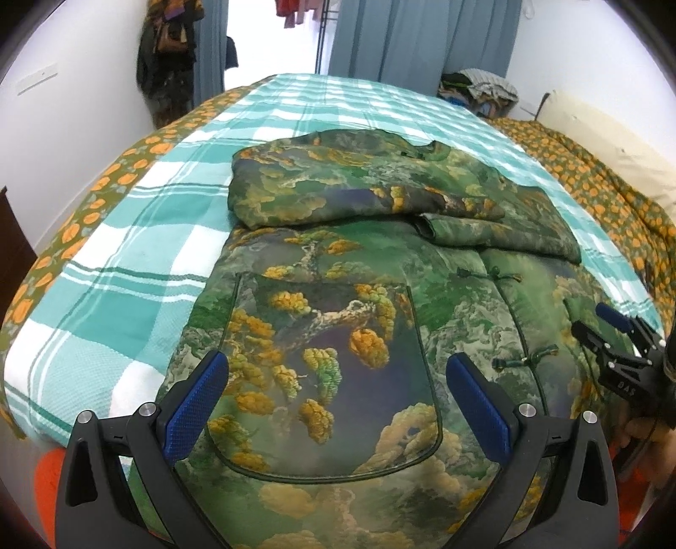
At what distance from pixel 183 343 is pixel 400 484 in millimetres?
142

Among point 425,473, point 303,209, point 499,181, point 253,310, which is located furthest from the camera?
point 499,181

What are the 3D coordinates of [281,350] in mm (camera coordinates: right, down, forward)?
(-31, 39, 145)

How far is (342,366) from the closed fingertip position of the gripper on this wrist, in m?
0.02

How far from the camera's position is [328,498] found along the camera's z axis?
0.09m

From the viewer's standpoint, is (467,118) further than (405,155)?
Yes

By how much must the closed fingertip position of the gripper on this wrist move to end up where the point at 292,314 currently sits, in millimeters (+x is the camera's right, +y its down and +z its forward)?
(-27, -14, 32)

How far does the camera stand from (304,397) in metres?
0.13

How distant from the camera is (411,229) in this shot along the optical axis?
0.802ft

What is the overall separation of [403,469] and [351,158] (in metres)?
0.35

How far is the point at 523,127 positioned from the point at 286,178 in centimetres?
157.8

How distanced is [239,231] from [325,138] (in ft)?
0.75

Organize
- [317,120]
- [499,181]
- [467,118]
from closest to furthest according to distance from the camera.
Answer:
[499,181] < [317,120] < [467,118]

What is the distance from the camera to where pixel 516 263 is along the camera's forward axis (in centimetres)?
22.5

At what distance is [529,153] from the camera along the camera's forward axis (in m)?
0.81

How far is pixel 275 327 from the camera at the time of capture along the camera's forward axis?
0.508ft

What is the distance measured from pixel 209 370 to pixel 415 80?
2365mm

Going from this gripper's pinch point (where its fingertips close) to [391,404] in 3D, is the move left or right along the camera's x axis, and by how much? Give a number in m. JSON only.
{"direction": "right", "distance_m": 0.031}

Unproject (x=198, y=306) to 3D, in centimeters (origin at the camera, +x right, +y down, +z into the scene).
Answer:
(-9.0, 1.6, 15.5)

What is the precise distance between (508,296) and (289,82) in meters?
1.19

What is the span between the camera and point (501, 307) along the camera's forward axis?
0.18 m

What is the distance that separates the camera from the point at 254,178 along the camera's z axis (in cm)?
26.0

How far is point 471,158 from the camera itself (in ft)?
1.37

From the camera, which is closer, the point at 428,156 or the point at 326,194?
the point at 326,194

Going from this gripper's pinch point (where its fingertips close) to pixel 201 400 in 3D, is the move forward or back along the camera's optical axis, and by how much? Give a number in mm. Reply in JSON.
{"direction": "back", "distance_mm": 52}

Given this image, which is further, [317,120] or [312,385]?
[317,120]

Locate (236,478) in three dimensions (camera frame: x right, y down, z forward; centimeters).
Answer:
(-4.7, 9.3, 9.2)
